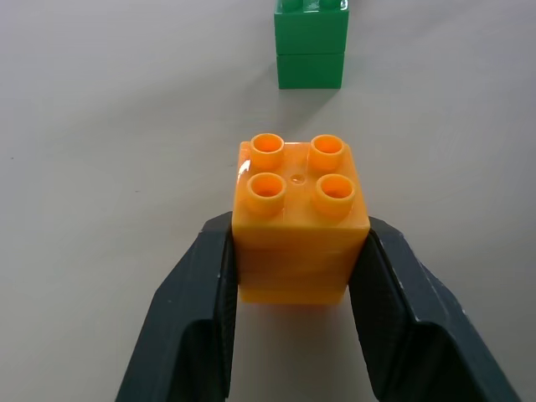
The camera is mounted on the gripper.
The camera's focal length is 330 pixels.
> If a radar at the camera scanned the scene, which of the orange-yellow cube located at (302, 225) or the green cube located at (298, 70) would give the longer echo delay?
the green cube
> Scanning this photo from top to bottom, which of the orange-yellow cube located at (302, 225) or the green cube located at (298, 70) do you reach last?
the orange-yellow cube
